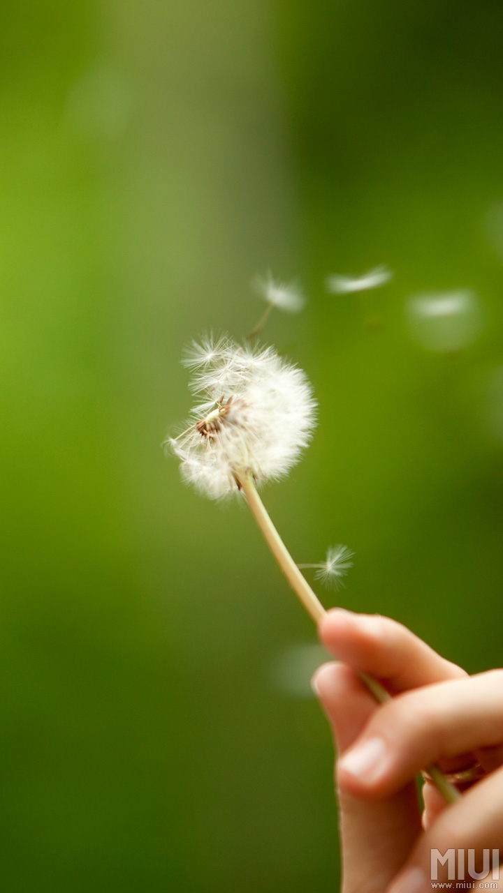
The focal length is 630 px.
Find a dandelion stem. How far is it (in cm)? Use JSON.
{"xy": [320, 609], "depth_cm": 15.9}
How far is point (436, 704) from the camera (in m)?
0.15
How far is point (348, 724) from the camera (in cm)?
16.0
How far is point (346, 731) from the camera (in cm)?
16.1
